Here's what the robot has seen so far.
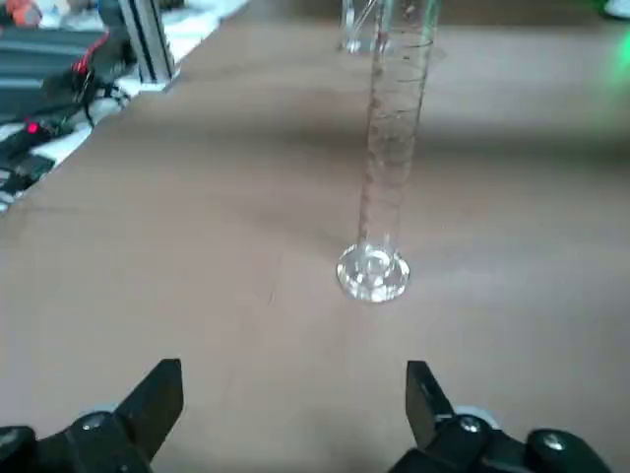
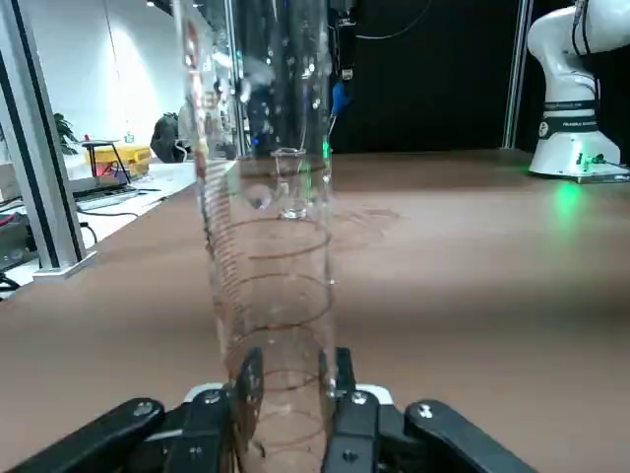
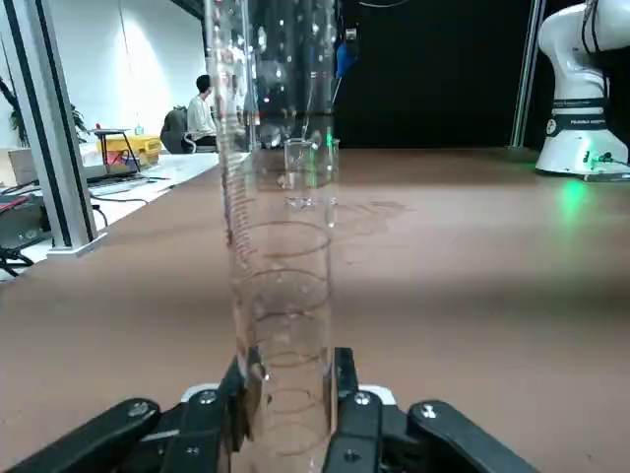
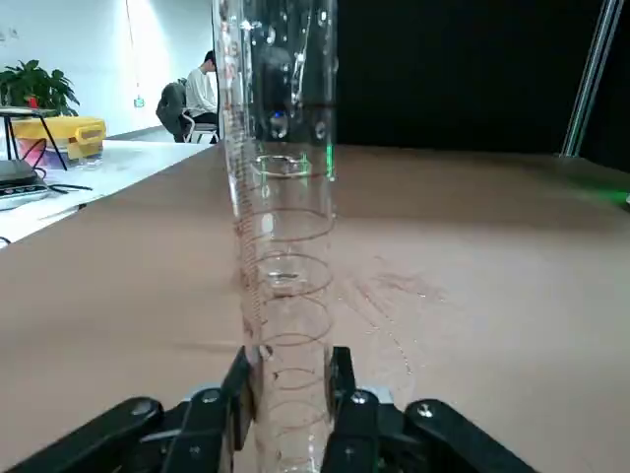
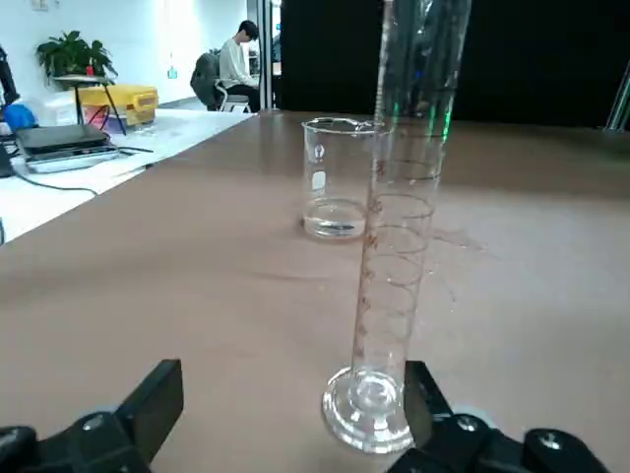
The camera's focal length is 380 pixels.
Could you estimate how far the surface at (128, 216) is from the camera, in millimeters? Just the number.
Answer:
474
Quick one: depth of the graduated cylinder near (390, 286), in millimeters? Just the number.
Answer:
175
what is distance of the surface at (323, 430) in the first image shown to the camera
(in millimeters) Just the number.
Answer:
230
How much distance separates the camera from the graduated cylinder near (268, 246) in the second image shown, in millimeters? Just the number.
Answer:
98
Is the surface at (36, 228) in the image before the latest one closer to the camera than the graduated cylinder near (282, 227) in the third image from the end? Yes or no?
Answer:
No.
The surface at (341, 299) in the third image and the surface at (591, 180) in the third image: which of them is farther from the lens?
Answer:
surface at (591, 180) in the third image
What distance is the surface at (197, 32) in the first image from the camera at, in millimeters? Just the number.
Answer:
868
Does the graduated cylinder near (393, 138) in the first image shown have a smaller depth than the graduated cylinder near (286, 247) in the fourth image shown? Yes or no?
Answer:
No.
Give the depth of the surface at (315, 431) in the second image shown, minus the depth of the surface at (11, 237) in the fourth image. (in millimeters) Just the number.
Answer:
-367
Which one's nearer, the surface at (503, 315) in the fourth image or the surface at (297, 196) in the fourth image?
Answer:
surface at (297, 196) in the fourth image
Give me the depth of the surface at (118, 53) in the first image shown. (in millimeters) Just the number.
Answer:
656
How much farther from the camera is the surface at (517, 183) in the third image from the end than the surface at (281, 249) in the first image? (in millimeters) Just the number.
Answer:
562
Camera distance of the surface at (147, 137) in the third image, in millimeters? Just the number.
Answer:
1238
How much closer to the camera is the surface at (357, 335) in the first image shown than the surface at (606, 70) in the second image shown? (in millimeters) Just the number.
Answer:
634
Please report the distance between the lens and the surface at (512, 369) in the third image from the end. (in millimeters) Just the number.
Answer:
278
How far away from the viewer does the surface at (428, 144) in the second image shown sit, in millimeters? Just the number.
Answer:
1639
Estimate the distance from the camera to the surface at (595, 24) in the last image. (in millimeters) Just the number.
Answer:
1149
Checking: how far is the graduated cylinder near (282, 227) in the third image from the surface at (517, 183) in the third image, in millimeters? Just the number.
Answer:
960
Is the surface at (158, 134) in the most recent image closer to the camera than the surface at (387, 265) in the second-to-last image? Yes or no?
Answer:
No.
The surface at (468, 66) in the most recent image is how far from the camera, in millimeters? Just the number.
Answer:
1235
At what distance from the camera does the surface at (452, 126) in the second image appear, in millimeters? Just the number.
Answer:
1617
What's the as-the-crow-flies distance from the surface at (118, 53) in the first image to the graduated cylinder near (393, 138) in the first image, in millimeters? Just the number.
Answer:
638
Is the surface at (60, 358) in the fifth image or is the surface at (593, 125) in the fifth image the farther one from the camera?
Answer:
surface at (593, 125) in the fifth image
